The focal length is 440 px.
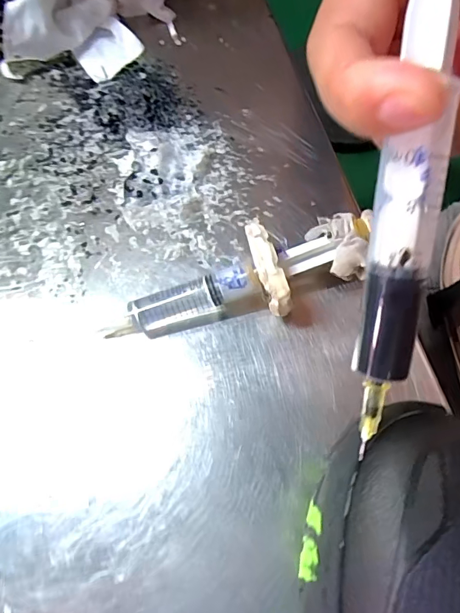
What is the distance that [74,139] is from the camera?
28.1cm

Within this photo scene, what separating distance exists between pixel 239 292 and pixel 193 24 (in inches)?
8.83

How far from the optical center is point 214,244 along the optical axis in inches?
9.72

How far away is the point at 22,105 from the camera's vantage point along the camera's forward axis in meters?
0.293

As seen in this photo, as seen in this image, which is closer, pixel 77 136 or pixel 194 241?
pixel 194 241

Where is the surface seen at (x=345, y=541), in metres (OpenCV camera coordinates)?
(0.034, 0.069, 0.129)

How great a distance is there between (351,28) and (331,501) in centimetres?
13.3

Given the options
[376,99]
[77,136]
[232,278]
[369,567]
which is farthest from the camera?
[77,136]

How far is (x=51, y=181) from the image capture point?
26.9cm

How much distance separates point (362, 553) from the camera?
0.125m

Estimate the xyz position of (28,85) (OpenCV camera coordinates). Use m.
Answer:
(-0.132, -0.147, 0.300)

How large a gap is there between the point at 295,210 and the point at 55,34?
195 millimetres

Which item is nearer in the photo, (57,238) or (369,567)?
(369,567)

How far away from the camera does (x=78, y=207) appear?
26.1 cm

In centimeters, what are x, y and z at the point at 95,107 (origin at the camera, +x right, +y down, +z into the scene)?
(-8.3, -12.5, 28.0)

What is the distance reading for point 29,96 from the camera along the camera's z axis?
0.296 meters

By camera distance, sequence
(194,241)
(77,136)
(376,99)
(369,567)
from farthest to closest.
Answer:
1. (77,136)
2. (194,241)
3. (369,567)
4. (376,99)

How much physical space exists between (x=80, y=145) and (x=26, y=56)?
0.077 m

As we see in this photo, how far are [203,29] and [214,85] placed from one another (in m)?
0.057

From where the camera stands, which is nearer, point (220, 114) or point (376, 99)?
point (376, 99)

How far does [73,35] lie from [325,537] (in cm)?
32.9

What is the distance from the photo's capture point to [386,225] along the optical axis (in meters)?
0.111

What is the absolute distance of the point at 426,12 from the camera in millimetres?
96
